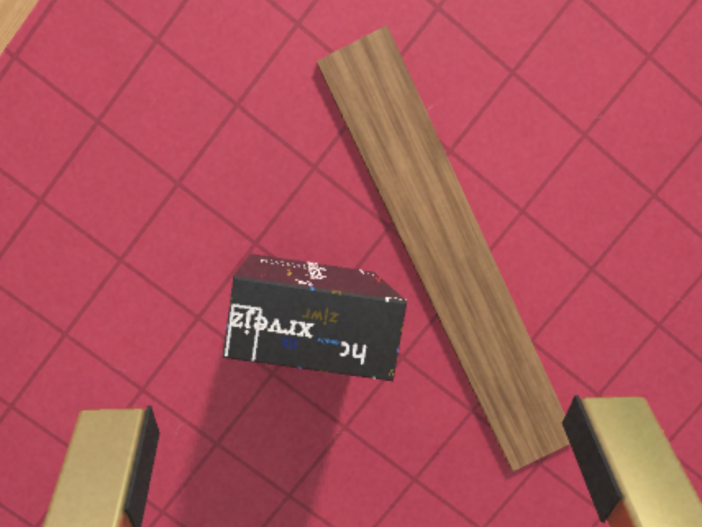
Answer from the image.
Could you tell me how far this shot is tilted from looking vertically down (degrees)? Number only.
8

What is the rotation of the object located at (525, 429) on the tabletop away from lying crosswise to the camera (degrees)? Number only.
64

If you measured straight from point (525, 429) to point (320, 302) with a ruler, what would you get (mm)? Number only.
142

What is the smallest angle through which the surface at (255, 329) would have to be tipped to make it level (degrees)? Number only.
0

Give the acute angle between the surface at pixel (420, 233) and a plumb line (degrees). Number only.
90

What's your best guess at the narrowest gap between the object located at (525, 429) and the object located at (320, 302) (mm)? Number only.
17

